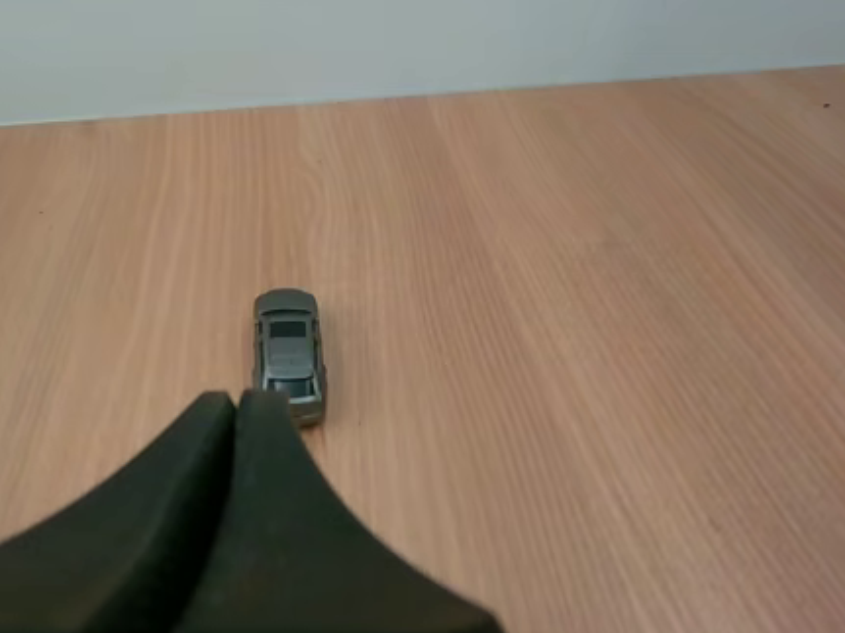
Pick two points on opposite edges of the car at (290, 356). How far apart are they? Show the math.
Physical size ≈ 2.4 cm
Endpoints: (255, 356), (322, 356)
Size in pixels = 322 - 255 = 67 px
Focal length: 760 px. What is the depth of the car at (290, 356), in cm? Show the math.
Distance = focal length × physical size / size in pixels = 760 × 2.4 / 67 = 27.2 cm
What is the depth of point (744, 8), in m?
0.477
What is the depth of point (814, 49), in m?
0.499
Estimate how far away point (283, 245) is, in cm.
36.5
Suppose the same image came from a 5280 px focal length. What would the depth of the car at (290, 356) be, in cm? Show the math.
Distance = focal length × physical size / size in pixels = 5280 × 2.4 / 67 = 189.1 cm
